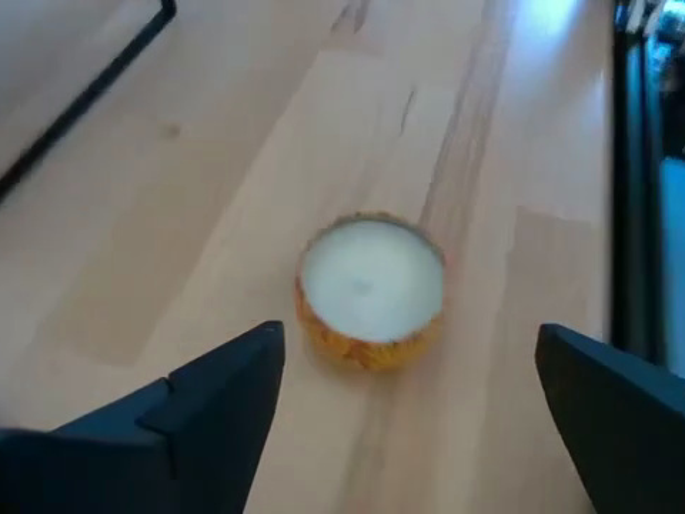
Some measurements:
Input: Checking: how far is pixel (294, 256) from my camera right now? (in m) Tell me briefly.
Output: Somewhere near 0.224 m.
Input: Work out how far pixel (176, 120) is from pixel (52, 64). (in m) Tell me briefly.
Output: approx 0.095 m
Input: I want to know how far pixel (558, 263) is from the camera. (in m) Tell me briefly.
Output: 0.226 m.
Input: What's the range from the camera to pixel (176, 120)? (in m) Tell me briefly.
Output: The camera is 0.270 m from pixel (176, 120).
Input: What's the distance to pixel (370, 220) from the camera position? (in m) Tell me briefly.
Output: Roughly 0.193 m.
